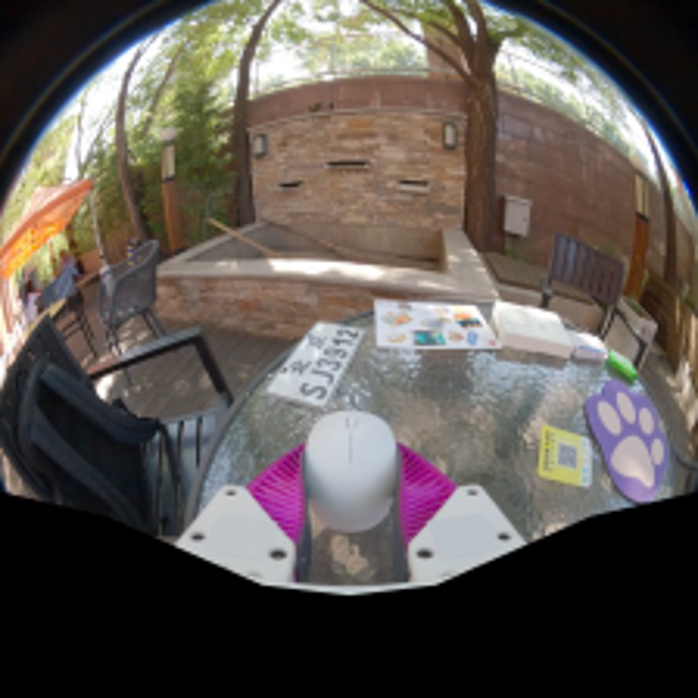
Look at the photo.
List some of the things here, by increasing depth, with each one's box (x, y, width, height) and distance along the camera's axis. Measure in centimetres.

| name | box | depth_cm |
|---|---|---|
| colorful printed paper | [268, 324, 97, 84] | 36.5 |
| colorful printed paper | [374, 299, 128, 50] | 45.8 |
| wall lamp | [442, 122, 16, 28] | 195.2 |
| white electrical box | [505, 196, 28, 41] | 234.6 |
| wall lamp | [252, 134, 16, 22] | 252.5 |

